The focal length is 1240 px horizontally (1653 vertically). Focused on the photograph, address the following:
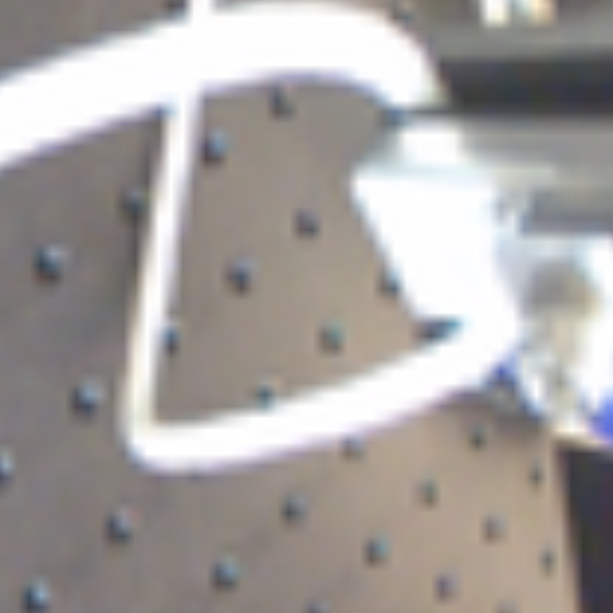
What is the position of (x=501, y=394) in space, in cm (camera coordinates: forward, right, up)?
(36.0, 5.7, -2.0)

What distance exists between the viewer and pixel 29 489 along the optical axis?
0.811 ft

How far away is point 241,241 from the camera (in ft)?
0.94

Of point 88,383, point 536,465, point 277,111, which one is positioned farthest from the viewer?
point 536,465

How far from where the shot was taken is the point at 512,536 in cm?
37.2

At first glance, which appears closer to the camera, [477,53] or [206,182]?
[477,53]

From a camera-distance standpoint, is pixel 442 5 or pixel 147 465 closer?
pixel 147 465

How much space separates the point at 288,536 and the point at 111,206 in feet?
0.27

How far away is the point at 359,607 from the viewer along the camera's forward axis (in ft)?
1.06

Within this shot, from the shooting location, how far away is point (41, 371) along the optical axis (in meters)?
0.25

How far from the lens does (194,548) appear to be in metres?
0.28

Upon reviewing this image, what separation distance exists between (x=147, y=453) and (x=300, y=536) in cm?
5.5

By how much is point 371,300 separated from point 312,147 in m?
0.04

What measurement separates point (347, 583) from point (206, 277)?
79 mm

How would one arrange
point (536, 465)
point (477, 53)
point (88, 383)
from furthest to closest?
point (536, 465) → point (88, 383) → point (477, 53)

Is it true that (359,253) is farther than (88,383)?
Yes

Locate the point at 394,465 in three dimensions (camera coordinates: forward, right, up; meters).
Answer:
(0.330, 0.024, -0.032)

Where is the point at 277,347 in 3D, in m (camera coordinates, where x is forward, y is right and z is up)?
(0.296, -0.007, -0.007)

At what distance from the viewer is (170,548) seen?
276mm

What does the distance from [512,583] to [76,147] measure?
0.19 metres

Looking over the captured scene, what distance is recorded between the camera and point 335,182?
30.7 centimetres

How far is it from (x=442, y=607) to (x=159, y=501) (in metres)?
0.11

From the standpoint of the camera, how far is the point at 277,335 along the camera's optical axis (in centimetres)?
29.6
